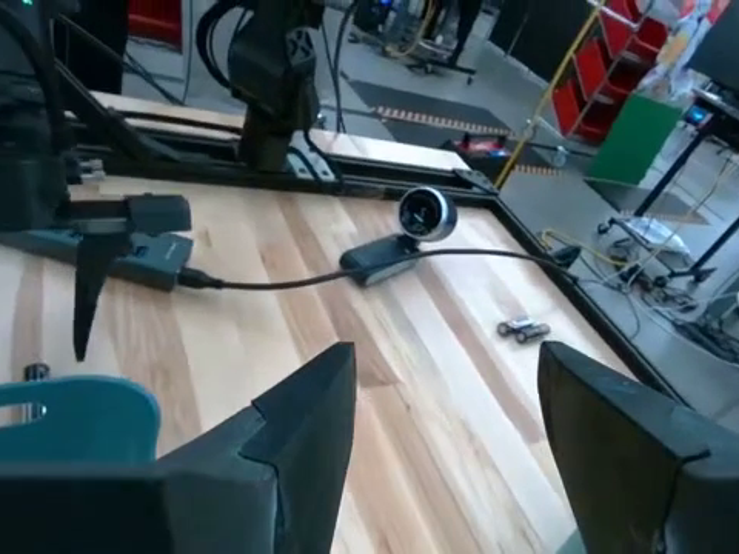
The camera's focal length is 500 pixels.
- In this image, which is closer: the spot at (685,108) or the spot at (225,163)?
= spot at (225,163)
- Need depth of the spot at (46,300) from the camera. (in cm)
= 38
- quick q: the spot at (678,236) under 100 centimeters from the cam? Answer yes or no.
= No
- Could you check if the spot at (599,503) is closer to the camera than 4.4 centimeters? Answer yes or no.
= No
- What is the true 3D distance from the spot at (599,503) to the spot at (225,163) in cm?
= 56
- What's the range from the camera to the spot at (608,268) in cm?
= 302
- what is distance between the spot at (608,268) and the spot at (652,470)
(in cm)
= 331
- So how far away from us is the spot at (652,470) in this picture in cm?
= 6
